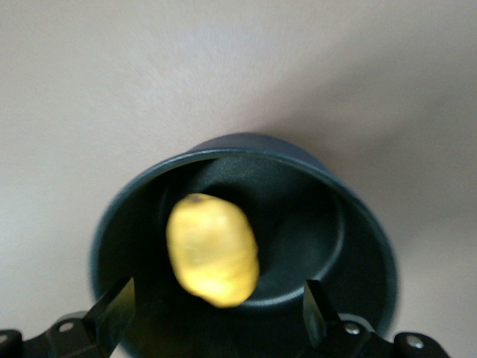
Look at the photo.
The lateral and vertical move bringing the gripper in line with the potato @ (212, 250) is 0.7 centimeters to the left and 1.2 centimeters up.
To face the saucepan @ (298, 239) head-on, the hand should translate 5.8 centimeters to the right and 0.5 centimeters up.
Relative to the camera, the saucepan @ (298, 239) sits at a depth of 23.0 centimeters.
